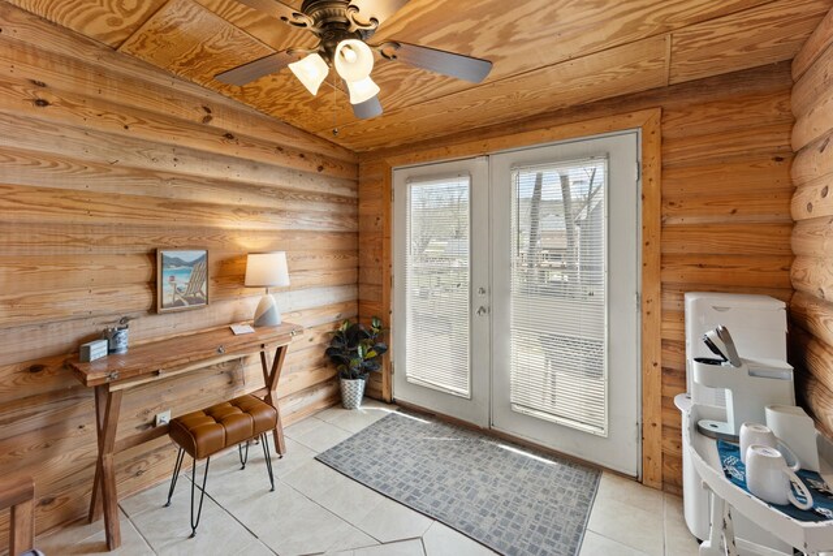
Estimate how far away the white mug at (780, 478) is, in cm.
111.4
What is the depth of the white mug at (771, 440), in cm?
127.4
